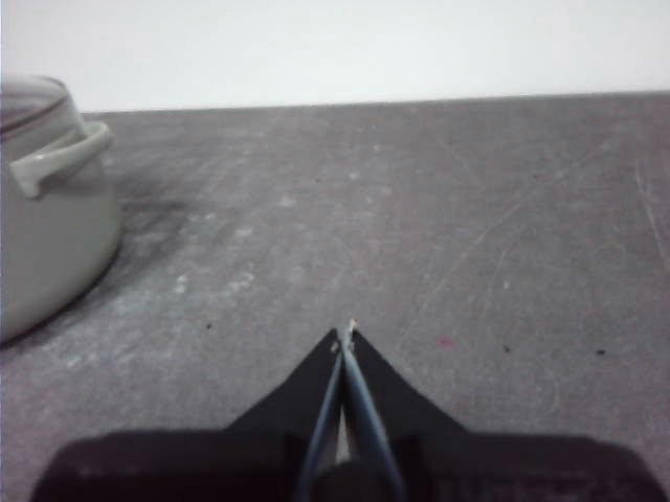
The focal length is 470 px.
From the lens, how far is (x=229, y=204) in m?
0.48

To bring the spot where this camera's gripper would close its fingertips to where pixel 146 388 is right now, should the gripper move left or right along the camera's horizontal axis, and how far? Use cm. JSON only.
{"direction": "left", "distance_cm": 11.7}

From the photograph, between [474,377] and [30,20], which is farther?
[30,20]

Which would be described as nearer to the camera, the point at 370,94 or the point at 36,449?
the point at 36,449

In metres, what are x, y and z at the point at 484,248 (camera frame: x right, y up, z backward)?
(0.111, 0.001, -0.374)

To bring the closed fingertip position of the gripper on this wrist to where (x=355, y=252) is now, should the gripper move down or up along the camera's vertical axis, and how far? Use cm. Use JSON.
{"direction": "up", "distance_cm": 2.3}

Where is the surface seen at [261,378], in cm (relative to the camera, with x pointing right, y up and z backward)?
(-4.9, -7.7, -28.2)

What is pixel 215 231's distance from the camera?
43.5cm

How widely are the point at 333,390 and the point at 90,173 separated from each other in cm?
30.9

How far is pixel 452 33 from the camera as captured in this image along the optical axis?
0.68 metres

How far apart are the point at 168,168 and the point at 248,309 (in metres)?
0.31

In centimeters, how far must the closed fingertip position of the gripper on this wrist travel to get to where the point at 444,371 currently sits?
15.8

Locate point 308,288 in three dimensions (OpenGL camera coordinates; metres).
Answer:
(-0.026, -0.029, -0.352)

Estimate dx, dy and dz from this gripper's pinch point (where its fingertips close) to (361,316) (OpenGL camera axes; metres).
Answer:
(0.013, -0.020, -0.187)

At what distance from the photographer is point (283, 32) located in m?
0.72

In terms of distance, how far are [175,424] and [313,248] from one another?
18.1cm

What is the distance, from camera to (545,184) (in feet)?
1.50

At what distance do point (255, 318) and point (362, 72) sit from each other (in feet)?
1.71

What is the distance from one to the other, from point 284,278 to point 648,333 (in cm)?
24.4

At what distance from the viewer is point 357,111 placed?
0.71 meters

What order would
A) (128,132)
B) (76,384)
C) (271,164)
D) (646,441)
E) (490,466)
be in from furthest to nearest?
1. (128,132)
2. (271,164)
3. (76,384)
4. (646,441)
5. (490,466)

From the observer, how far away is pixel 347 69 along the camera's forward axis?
731 millimetres

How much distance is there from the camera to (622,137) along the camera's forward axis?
0.53m

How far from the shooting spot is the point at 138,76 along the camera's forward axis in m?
0.79

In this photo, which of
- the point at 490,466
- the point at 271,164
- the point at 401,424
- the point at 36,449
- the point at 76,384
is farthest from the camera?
the point at 271,164

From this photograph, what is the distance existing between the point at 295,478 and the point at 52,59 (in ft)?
3.09

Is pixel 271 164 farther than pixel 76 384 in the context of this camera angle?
Yes
